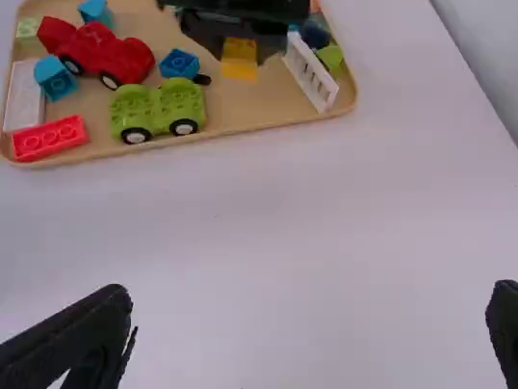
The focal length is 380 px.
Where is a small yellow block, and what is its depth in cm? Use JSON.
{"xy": [238, 60], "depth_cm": 32.3}
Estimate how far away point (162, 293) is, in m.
0.325
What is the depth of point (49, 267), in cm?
32.8
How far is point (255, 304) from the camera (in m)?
0.327
